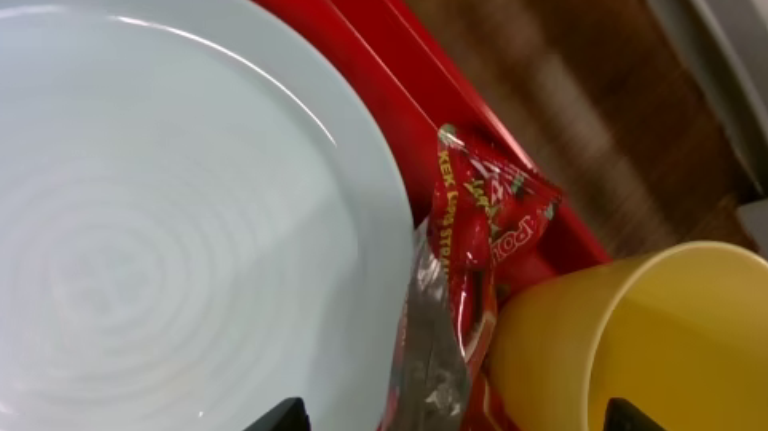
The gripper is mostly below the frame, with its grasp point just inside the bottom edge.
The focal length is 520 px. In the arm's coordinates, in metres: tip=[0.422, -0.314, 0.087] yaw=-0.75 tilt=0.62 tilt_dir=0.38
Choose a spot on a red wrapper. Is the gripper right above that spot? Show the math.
Red wrapper: pixel (476, 256)
Spot straight below the gripper: (403, 379)
Error right in the image ≈ 0.017 m
Error up in the image ≈ 0.034 m
Image right, in the arm's axes = (cos(yaw), sin(yaw)) = (cos(-0.75), sin(-0.75)) = (0.732, -0.682)
Image up, in the arm's axes = (-sin(yaw), cos(yaw)) = (0.682, 0.732)
Move = error right · image right + error up · image up = 0.017 · (0.732, -0.682) + 0.034 · (0.682, 0.732) = (0.036, 0.013) m
New position = tip + move = (0.422, -0.314) + (0.036, 0.013) = (0.458, -0.301) m
Distance to move = √(0.036² + 0.013²) = 0.038 m
Lined up (within 0.02 m)? 0.038 ≥ 0.02, so no
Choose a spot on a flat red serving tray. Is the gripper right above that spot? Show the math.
Flat red serving tray: pixel (404, 63)
Spot straight below the gripper: (403, 379)
Error right in the image ≈ 0.004 m
Error up in the image ≈ 0.105 m
Image right, in the arm's axes = (cos(yaw), sin(yaw)) = (cos(-0.75), sin(-0.75)) = (0.732, -0.682)
Image up, in the arm's axes = (-sin(yaw), cos(yaw)) = (0.682, 0.732)
Move = error right · image right + error up · image up = 0.004 · (0.732, -0.682) + 0.105 · (0.682, 0.732) = (0.075, 0.074) m
New position = tip + move = (0.422, -0.314) + (0.075, 0.074) = (0.497, -0.240) m
Distance to move = √(0.075² + 0.074²) = 0.105 m
Lined up (within 0.02 m)? 0.105 ≥ 0.02, so no
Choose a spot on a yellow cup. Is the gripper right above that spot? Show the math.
Yellow cup: pixel (700, 369)
Spot straight below the gripper: (403, 379)
Error right in the image ≈ 0.092 m
Error up in the image ≈ 0.001 m
Image right, in the arm's axes = (cos(yaw), sin(yaw)) = (cos(-0.75), sin(-0.75)) = (0.732, -0.682)
Image up, in the arm's axes = (-sin(yaw), cos(yaw)) = (0.682, 0.732)
Move = error right · image right + error up · image up = 0.092 · (0.732, -0.682) + 0.001 · (0.682, 0.732) = (0.068, -0.062) m
New position = tip + move = (0.422, -0.314) + (0.068, -0.062) = (0.490, -0.376) m
Distance to move = √(0.068² + (-0.062)²) = 0.092 m
Lined up (within 0.02 m)? 0.092 ≥ 0.02, so no
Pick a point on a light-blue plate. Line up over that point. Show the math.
Light-blue plate: pixel (125, 225)
Spot straight below the gripper: (403, 379)
Error right in the image ≈ -0.082 m
Error up in the image ≈ 0.043 m
Image right, in the arm's axes = (cos(yaw), sin(yaw)) = (cos(-0.75), sin(-0.75)) = (0.732, -0.682)
Image up, in the arm's axes = (-sin(yaw), cos(yaw)) = (0.682, 0.732)
Move = error right · image right + error up · image up = -0.082 · (0.732, -0.682) + 0.043 · (0.682, 0.732) = (-0.031, 0.087) m
New position = tip + move = (0.422, -0.314) + (-0.031, 0.087) = (0.391, -0.227) m
Distance to move = √((-0.031)² + 0.087²) = 0.092 m
Lined up before the move (within 0.02 m)? 0.092 ≥ 0.02, so no
